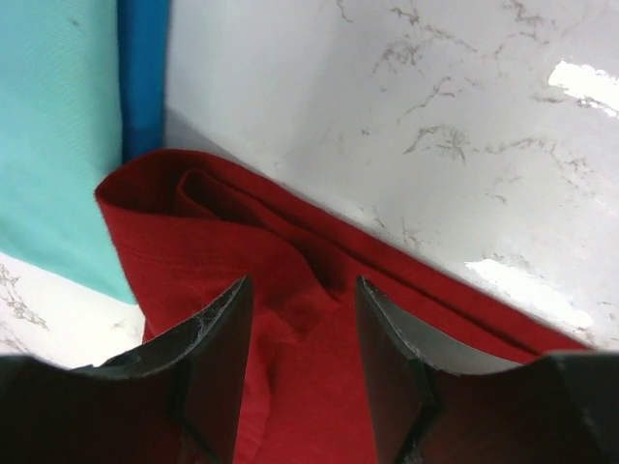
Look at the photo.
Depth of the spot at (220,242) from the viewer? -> 16.3cm
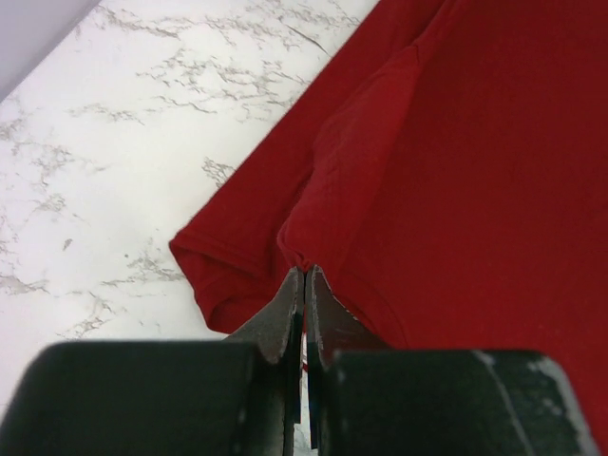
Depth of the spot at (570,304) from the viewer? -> 27.8cm
